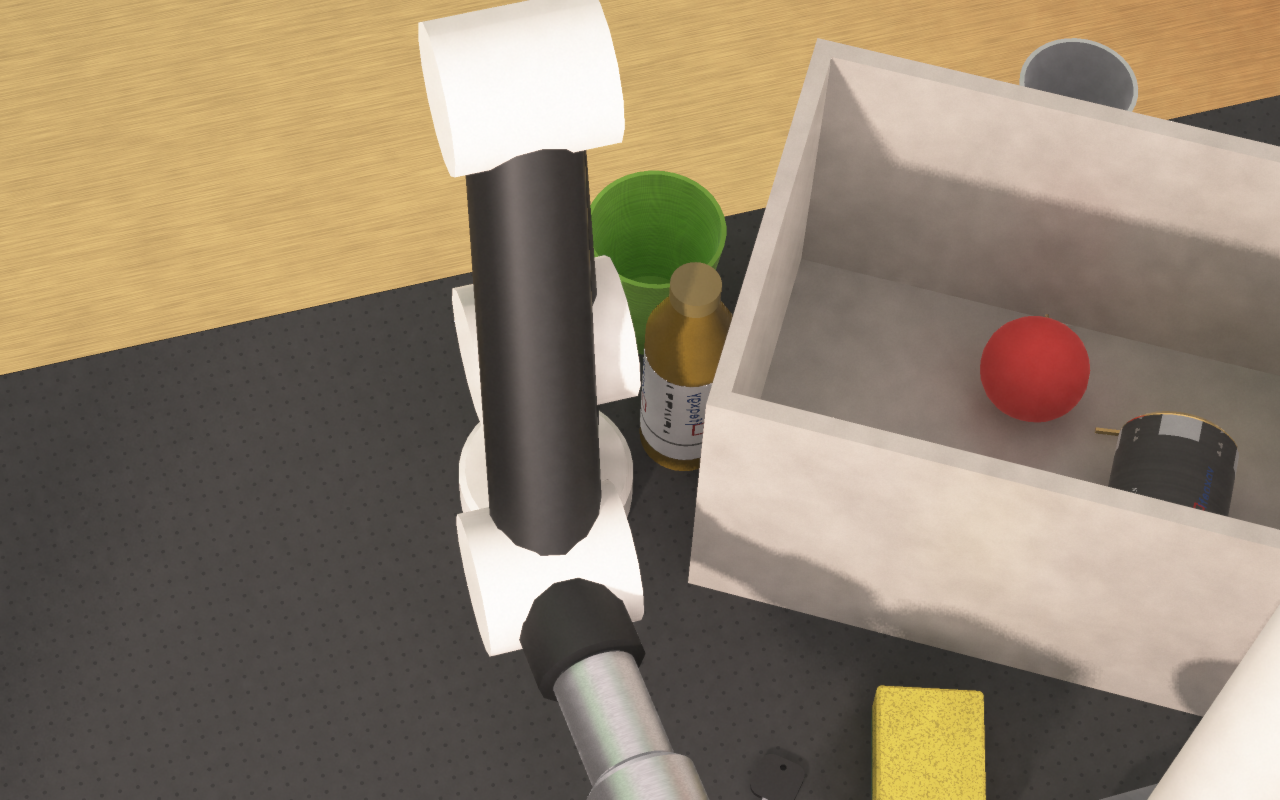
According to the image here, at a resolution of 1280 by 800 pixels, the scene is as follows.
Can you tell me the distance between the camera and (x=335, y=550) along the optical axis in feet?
5.257

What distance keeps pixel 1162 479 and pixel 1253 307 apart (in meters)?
0.144

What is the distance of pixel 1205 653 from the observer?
149.5 centimetres

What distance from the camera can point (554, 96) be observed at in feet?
4.271

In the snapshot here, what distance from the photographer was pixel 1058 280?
1.658 meters

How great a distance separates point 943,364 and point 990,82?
22.6 centimetres

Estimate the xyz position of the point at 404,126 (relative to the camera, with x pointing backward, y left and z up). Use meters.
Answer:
(-2.755, 0.250, 0.290)

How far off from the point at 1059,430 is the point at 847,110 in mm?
256

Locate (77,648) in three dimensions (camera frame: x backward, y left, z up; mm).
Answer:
(-1565, 338, -150)

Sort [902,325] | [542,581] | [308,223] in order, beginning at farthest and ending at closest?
[308,223]
[902,325]
[542,581]

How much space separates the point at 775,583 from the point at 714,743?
0.338 feet

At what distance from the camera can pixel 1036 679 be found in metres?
1.573

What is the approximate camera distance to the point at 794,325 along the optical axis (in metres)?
1.690

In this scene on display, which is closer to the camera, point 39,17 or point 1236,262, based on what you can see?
point 1236,262

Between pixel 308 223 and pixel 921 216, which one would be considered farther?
pixel 308 223

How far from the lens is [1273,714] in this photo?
1158mm

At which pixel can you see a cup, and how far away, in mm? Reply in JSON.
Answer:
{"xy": [655, 235], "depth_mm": 1673}

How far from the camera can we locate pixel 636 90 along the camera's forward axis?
2788 millimetres
